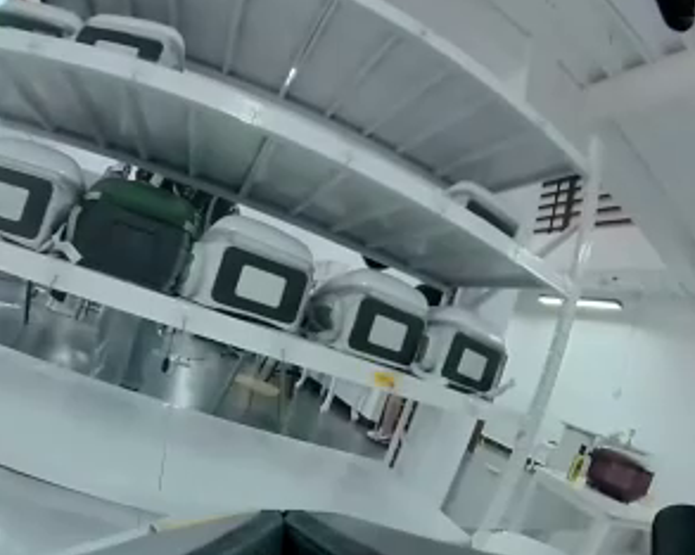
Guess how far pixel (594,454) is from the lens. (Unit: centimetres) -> 165.0
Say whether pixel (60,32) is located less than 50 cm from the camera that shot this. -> No
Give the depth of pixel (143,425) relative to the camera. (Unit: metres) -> 0.843
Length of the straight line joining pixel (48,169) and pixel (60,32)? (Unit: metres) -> 0.414
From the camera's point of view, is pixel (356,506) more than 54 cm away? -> Yes
